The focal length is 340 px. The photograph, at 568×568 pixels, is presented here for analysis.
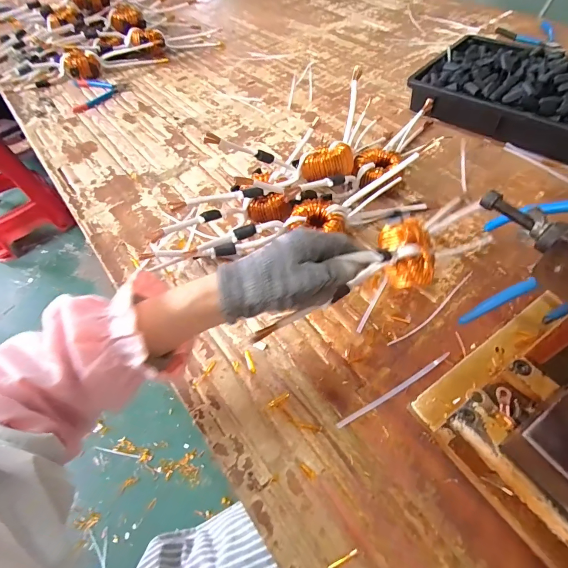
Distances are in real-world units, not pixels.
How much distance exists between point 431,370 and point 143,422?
0.951 meters

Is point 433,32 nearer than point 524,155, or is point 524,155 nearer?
point 524,155

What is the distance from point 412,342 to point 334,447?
156 millimetres

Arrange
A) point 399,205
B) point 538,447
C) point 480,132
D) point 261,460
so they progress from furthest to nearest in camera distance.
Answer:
point 480,132 > point 399,205 > point 261,460 > point 538,447

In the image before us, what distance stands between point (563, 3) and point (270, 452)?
1.927 m

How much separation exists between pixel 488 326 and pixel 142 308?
0.389 m

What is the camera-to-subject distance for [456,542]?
0.304 metres

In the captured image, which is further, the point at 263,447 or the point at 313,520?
the point at 263,447

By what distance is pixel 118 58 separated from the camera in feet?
2.823

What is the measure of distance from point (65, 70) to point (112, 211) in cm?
48.6

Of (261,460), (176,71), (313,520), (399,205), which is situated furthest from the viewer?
(176,71)

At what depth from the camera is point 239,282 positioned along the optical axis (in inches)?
10.27

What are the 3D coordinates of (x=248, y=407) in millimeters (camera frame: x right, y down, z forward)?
(-40, 139, 387)

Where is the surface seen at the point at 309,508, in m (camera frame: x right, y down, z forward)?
(0.024, 0.213, 0.327)

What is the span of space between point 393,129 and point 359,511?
24.54 inches

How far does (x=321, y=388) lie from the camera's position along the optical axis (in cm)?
39.5

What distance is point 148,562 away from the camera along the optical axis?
1.324 feet

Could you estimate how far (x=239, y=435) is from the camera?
0.369 meters

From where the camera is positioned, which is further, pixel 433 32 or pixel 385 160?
pixel 433 32

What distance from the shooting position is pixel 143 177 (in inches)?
24.20

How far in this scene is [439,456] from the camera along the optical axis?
343 mm

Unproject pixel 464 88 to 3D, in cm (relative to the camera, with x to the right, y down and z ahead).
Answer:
(31.2, -33.8, 59.5)

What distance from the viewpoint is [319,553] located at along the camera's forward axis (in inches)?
12.07
